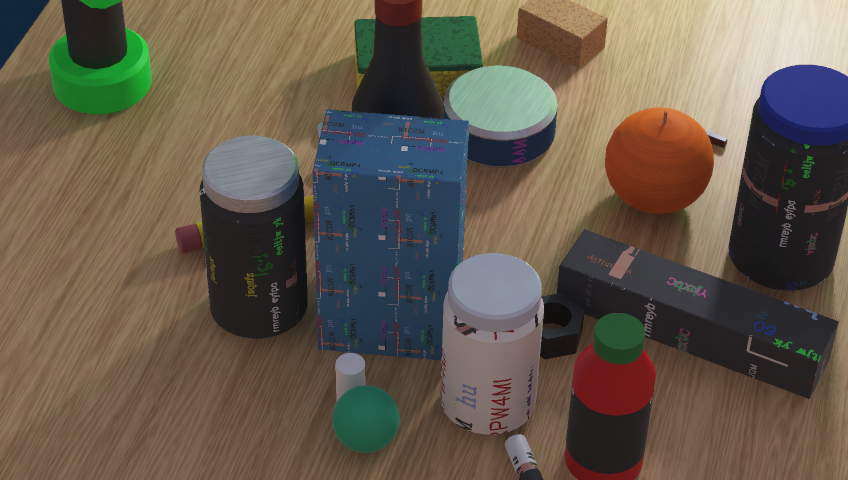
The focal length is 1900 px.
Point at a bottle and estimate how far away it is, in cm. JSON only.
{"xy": [610, 402], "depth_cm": 114.2}
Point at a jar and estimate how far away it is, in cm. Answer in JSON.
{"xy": [793, 180], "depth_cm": 125.0}
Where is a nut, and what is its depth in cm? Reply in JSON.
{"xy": [565, 318], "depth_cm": 129.1}
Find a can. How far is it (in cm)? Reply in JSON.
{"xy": [503, 114], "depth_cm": 140.5}
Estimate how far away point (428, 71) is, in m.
1.231
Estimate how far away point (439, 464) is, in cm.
121.0
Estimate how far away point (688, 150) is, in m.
1.335
